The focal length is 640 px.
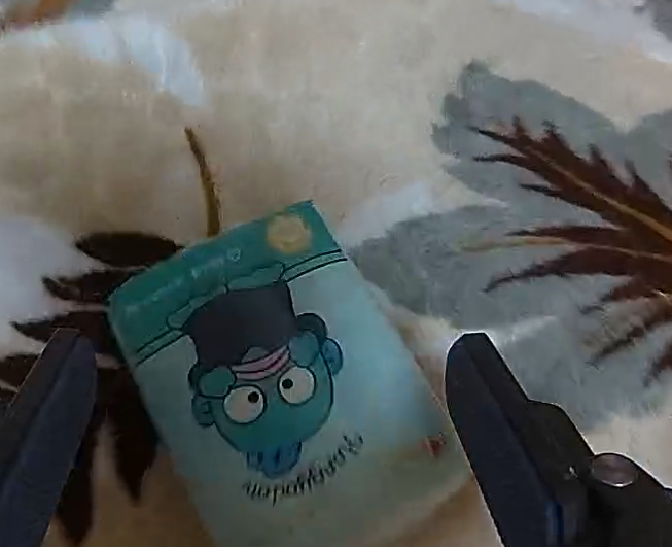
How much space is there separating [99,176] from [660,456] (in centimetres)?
16.6

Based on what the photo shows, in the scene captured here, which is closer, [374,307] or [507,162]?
[374,307]

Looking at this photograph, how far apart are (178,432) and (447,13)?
0.164m

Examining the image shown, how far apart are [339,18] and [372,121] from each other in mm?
43

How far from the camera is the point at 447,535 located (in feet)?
0.445

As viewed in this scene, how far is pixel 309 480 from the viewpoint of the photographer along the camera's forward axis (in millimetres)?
119

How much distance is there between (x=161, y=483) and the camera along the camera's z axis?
0.138 meters

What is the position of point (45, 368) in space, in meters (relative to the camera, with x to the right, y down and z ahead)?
(-0.048, 0.017, 0.098)

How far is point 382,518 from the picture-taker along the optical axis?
0.119 m

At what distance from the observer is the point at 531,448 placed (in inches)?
3.47

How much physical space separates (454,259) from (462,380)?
0.192ft

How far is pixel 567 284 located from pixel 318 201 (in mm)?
72

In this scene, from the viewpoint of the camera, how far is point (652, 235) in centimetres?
17.1

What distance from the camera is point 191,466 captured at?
0.122 m

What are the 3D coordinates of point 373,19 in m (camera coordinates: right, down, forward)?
(0.014, -0.085, 0.200)

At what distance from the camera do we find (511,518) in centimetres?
8.8

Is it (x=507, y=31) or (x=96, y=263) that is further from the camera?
(x=507, y=31)

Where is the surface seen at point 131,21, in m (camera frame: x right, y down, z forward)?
(-0.060, -0.073, 0.168)

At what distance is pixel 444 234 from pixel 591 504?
100mm

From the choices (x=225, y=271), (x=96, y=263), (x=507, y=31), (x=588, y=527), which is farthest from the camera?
(x=507, y=31)

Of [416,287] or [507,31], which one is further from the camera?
[507,31]

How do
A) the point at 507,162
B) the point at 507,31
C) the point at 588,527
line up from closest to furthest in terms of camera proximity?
1. the point at 588,527
2. the point at 507,162
3. the point at 507,31

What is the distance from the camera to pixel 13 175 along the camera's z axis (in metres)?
0.152
